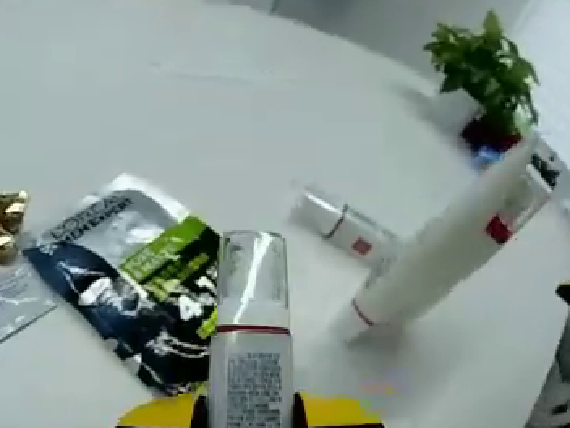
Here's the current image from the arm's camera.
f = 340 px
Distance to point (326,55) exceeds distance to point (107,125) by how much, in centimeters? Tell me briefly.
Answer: Point (326,55) is farther by 53.5cm.
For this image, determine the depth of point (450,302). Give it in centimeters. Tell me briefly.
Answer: Roughly 33.2cm from the viewpoint.
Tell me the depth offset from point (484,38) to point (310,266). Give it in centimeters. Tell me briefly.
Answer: Estimated -50.0cm.
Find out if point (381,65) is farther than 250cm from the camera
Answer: no
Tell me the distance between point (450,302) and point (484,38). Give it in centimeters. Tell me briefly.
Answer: The distance is about 85.3cm.
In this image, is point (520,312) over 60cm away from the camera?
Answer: no
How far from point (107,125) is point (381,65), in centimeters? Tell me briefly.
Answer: Close to 107.1cm.
